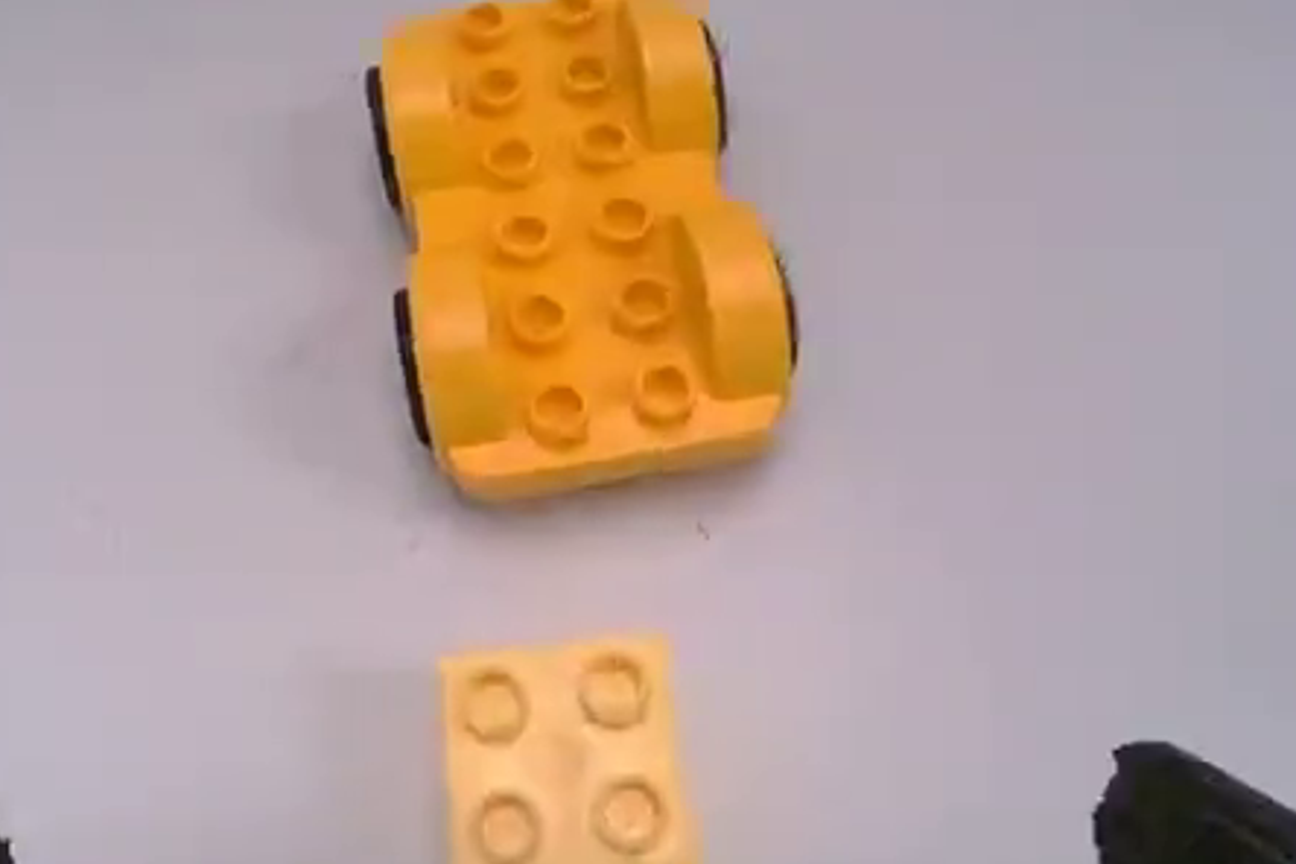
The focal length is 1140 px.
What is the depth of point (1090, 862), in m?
0.161
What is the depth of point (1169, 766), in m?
0.086
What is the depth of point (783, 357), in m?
0.170
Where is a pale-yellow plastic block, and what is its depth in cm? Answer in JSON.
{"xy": [579, 859], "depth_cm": 14.5}
